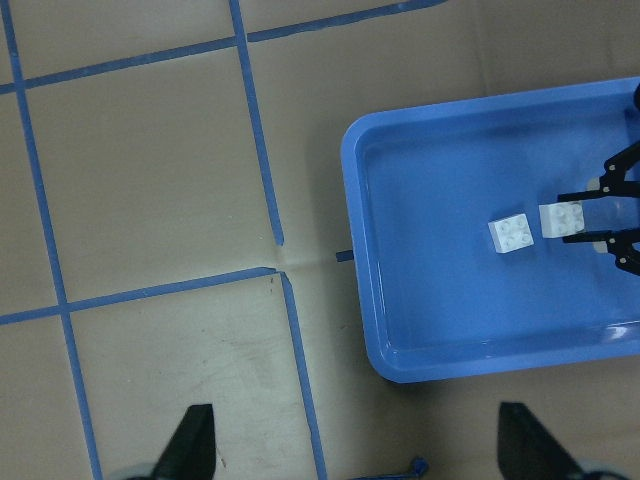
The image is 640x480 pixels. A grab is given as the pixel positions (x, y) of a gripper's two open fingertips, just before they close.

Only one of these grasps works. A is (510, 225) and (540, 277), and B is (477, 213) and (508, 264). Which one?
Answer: B

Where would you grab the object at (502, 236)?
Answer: [[481, 240], [533, 224]]

